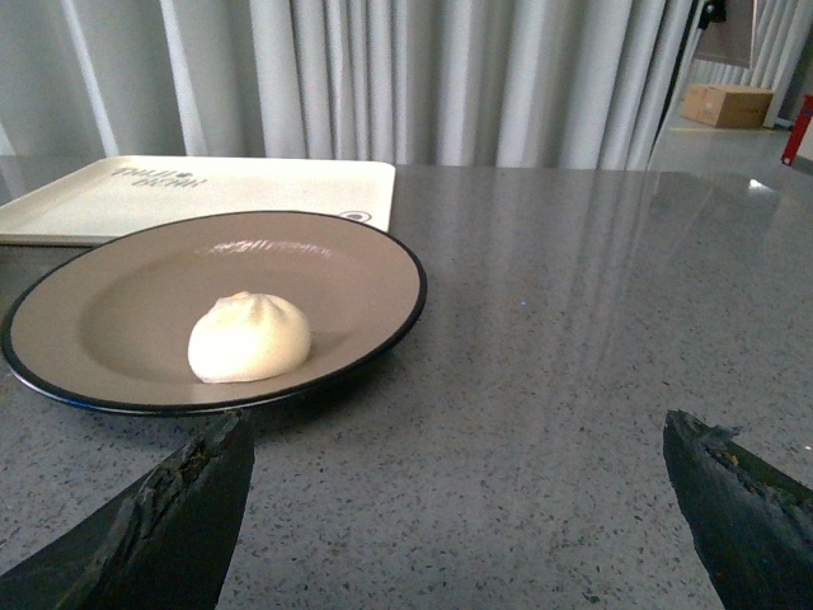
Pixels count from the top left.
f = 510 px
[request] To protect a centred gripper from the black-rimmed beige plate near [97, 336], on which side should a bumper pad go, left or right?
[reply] Left.
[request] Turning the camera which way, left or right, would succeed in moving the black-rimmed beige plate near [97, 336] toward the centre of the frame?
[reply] Left.
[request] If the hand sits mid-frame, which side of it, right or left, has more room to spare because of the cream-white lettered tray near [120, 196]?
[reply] Right.
